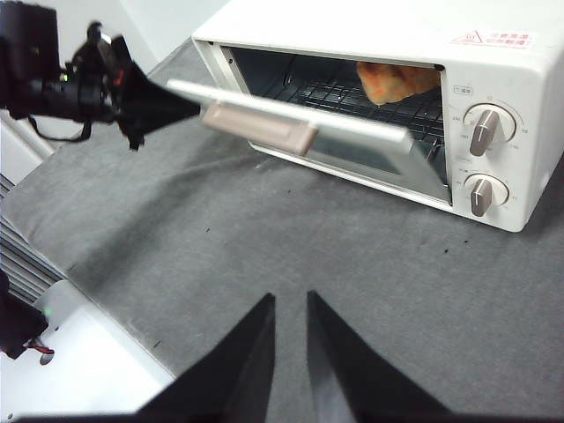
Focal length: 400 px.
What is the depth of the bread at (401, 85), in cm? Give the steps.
Real size ≈ 6.7 cm
Endpoints: (361, 82), (433, 88)
Size in pixels = sqrt((433 - 361)^2 + (88 - 82)^2) = 72 px
Depth = focal length * real size / size in pixels = 400 * 6.7 / 72 = 37.2 cm
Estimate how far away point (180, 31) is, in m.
1.145
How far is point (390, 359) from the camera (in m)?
0.361
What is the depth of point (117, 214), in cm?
62.1
